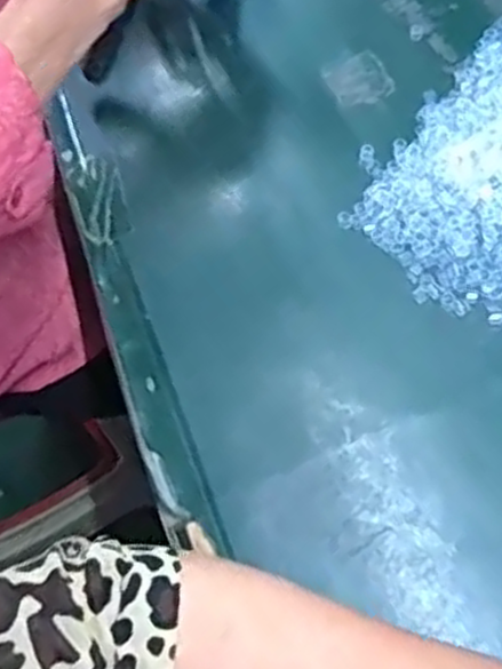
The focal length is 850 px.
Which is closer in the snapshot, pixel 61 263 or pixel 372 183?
pixel 372 183

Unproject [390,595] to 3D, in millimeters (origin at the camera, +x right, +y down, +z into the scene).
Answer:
(69, 127, 431)

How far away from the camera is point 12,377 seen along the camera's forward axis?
705 millimetres

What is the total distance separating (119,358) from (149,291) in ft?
0.154

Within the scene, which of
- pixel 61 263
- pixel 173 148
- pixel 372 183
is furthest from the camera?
pixel 61 263

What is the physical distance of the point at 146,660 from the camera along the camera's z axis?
374 millimetres

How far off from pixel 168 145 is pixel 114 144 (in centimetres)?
4.2

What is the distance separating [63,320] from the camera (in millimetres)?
700

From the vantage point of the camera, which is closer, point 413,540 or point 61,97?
point 413,540

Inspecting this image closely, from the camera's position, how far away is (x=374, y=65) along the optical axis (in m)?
0.591

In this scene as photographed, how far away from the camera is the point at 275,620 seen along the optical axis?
1.219 ft

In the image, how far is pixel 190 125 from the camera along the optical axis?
63.6 centimetres

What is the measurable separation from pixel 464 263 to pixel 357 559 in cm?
18.2

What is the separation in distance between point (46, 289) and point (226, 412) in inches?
10.23

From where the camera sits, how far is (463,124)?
1.756ft

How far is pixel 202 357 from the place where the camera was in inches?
19.90

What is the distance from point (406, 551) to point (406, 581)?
0.047 ft

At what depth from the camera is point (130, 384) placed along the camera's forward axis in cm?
49.8

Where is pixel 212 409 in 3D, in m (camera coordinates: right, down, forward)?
(-0.021, 0.041, 0.486)

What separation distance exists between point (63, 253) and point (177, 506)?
0.954 ft

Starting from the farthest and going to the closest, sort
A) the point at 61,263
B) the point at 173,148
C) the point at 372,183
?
the point at 61,263 > the point at 173,148 > the point at 372,183

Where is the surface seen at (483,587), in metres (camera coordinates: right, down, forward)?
(0.113, 0.122, 0.422)

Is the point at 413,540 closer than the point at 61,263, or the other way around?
the point at 413,540
